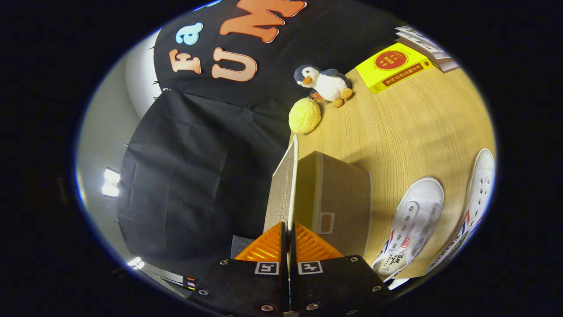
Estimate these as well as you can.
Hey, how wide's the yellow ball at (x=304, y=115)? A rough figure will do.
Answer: Around 14 cm across.
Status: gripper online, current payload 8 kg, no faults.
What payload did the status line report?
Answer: 8 kg
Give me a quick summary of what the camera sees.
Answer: A fisheye view of a gripper by a fabric box on a wood-look surface, with a toy penguin, a yellow rounded item, a yellow packet, white sneakers and big letters on black cloth.
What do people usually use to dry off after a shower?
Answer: A towel
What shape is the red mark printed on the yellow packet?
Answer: The red mark on it is round.
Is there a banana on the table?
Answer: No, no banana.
